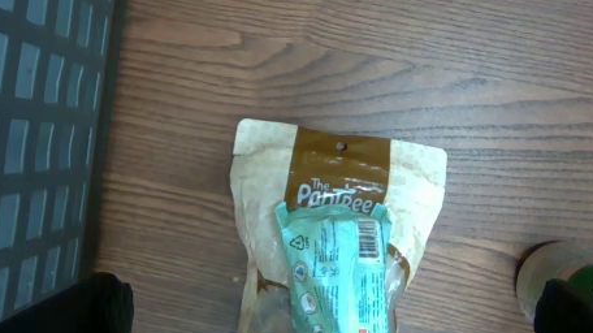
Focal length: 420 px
Input: Where along the depth axis is point x=492, y=277, counting from the camera? Answer in a sentence.
Output: Relative to the camera, point x=492, y=277 sits at a depth of 0.305 m.
Input: Give the 3D distance separating point x=202, y=195 and point x=1, y=65. Answer in a sentence.
Output: Measured point to point, point x=202, y=195 and point x=1, y=65 are 0.160 m apart.
Input: Depth estimate for point x=202, y=195, please. Answer in a sentence.
Output: In this image, the depth of point x=202, y=195 is roughly 0.324 m.
Input: How distant is point x=492, y=277 from point x=427, y=4? Answer in a sentence.
Output: A string stretched from point x=427, y=4 to point x=492, y=277 would measure 0.209 m.
Input: If I drew a straight line from point x=584, y=155 to point x=345, y=51, how long would it be? Answer in a sentence.
Output: The actual distance between point x=584, y=155 and point x=345, y=51 is close to 0.194 m.
